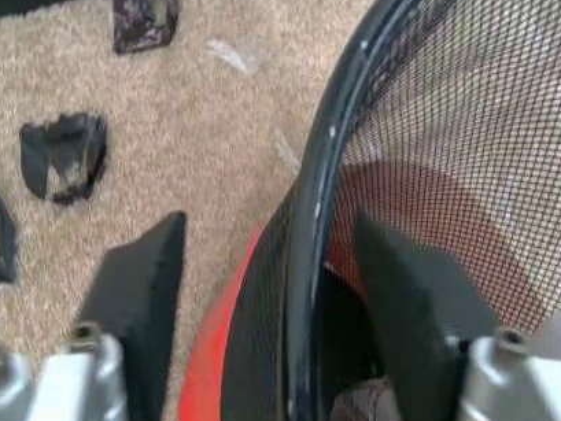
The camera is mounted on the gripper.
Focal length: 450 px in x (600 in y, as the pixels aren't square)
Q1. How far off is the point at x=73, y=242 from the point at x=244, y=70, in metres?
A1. 0.196 meters.

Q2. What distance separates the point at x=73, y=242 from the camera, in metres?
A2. 0.321 meters.

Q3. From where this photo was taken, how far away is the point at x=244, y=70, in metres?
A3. 0.422 meters.

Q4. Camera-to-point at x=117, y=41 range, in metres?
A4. 0.372 meters.

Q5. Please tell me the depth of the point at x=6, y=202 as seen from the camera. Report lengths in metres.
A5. 0.308 meters.

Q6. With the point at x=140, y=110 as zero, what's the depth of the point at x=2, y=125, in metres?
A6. -0.050 meters.

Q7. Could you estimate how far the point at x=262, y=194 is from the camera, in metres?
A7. 0.399 meters.

